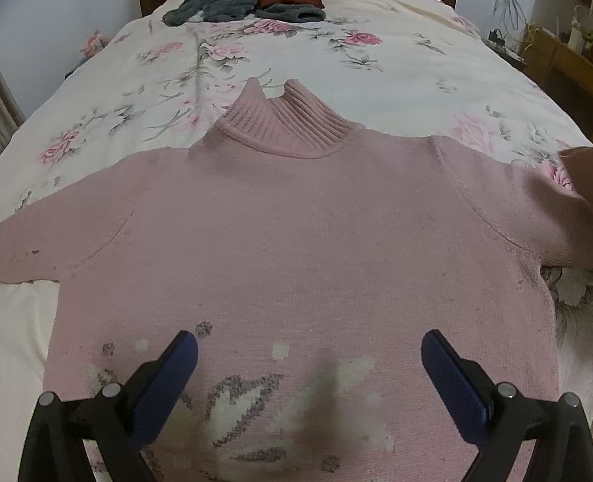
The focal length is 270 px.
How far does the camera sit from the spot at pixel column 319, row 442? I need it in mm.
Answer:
about 128 millimeters
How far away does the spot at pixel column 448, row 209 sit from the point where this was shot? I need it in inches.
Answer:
about 8.8 inches
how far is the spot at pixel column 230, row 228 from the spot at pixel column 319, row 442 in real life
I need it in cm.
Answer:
about 17.5 centimeters
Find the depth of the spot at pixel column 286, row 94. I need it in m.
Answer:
about 0.347 meters
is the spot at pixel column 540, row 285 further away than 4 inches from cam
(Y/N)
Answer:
Y
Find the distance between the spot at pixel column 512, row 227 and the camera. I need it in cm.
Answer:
about 19.9 centimeters
